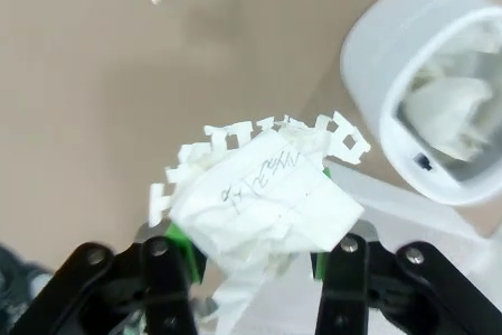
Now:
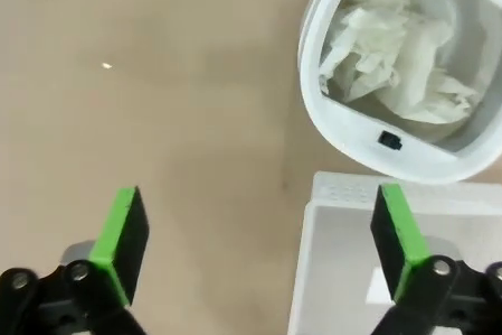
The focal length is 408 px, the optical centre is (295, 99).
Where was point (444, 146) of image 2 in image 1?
[451, 174]
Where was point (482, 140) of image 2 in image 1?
[483, 180]
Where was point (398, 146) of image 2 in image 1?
[427, 167]
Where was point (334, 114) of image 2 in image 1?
[396, 133]
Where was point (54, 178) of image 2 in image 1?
[53, 88]
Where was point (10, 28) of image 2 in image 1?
out of view
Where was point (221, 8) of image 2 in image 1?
out of view
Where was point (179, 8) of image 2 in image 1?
out of view
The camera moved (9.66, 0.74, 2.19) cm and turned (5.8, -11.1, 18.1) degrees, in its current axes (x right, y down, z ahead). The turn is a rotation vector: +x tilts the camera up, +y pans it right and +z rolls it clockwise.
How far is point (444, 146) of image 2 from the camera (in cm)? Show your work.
Same point in image 1: (451, 174)
Lens distortion: too large to triangulate
Estimated depth ≈ 22.8 cm
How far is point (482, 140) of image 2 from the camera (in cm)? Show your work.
Same point in image 1: (483, 180)
Lens distortion: too large to triangulate
Estimated depth ≈ 21.6 cm
